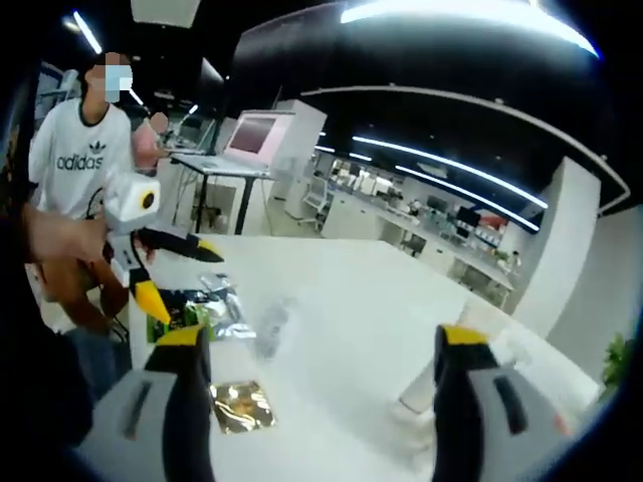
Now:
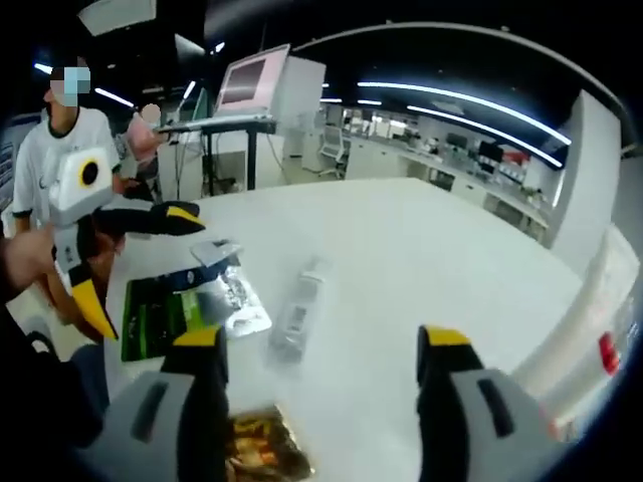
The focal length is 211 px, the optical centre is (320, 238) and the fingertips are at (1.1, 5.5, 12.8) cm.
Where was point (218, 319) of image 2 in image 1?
[221, 327]
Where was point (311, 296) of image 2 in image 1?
[285, 321]
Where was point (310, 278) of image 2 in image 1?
[286, 311]
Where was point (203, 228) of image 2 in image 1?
[221, 260]
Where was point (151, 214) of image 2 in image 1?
[185, 241]
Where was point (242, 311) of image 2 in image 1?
[237, 325]
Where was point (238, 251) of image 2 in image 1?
[234, 285]
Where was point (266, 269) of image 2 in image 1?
[254, 301]
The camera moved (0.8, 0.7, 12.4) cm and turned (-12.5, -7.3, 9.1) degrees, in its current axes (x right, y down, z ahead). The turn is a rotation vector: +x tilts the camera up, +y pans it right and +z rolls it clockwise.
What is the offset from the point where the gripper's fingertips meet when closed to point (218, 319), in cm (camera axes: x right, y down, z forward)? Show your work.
In image 1: (221, 327)
Lens distortion: significant, but it mostly cancels in the depth
Without the rotation = (221, 327) rotated by (12.5, 7.3, -9.1) degrees = (267, 285)
Shift in x = 267 - 218 = 49 px
Pixels from centre = 267 - 320 = -53 px
Depth = (focal length · move right - pixels from centre · move ahead) / shift = (211 · 0.8 - (-53) · 12.4) / 49 = (168.8 - (-657.2)) / 49 = 826 / 49 = 16.9 cm
Right of the camera ≈ -9.5 cm
Down from the camera ≈ 7.6 cm
From the fingertips = (right, down, depth) - fingertips = (-9.5, 7.6, 16.9) - (1.1, 5.5, 12.8) = (-10.6, 2.1, 4.1) cm
Between the fingers? no
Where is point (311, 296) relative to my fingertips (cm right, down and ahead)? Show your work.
In image 1: (285, 321)
Lens distortion: too large to triangulate
Estimated depth ≈ 18.5 cm
Right of the camera ≈ -0.8 cm
Down from the camera ≈ 5.3 cm
From the fingertips = (right, down, depth) - fingertips = (-0.8, 5.3, 18.5) - (1.1, 5.5, 12.8) = (-1.9, -0.2, 5.7) cm
Between the fingers? no
